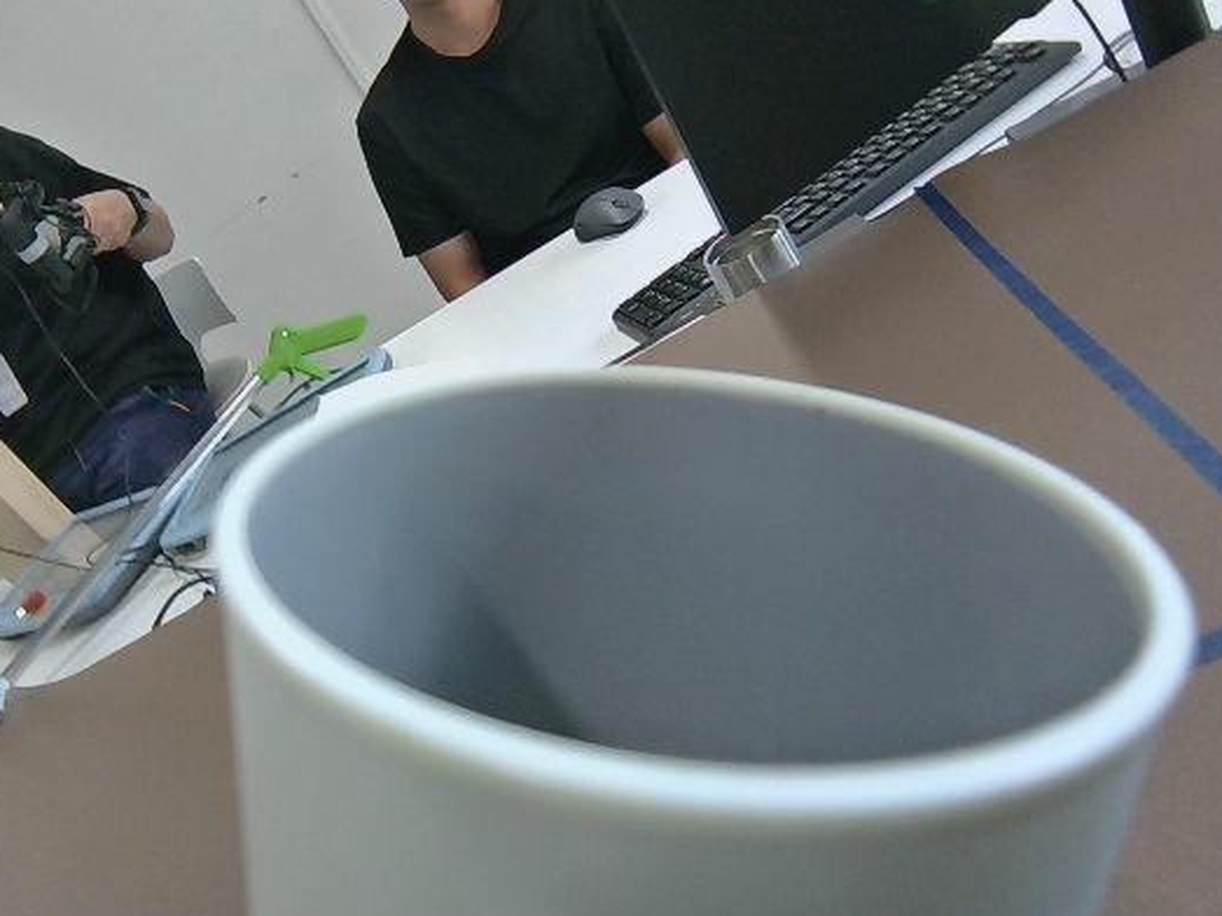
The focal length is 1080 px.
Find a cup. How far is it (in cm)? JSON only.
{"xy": [664, 692], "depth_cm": 13.2}
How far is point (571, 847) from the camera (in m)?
0.069
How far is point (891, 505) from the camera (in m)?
0.113
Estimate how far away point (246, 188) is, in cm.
253.7
